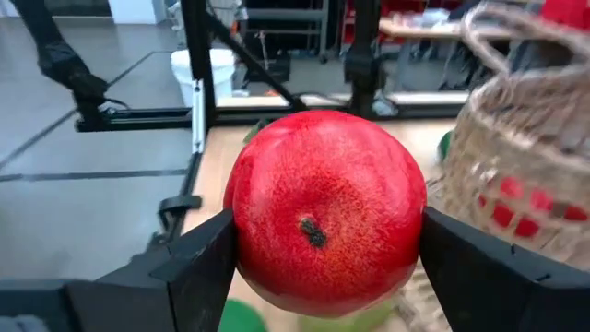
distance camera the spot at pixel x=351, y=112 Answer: About 71.6 cm.
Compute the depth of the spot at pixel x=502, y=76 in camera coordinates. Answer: About 33.2 cm.
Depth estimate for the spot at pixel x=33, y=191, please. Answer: About 170.7 cm.
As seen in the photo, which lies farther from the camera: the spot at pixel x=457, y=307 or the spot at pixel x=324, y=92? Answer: The spot at pixel x=324, y=92.
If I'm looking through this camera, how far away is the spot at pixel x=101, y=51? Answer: About 403.9 cm.
